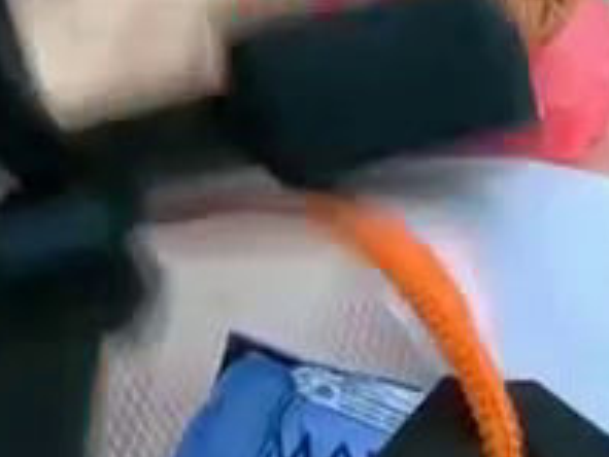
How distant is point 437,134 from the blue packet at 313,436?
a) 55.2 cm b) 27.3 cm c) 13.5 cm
c) 13.5 cm
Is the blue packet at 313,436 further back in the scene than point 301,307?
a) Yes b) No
b) No
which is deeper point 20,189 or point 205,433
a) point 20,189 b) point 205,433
b) point 205,433
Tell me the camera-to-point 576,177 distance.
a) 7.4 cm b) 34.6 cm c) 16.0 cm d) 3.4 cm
b) 34.6 cm
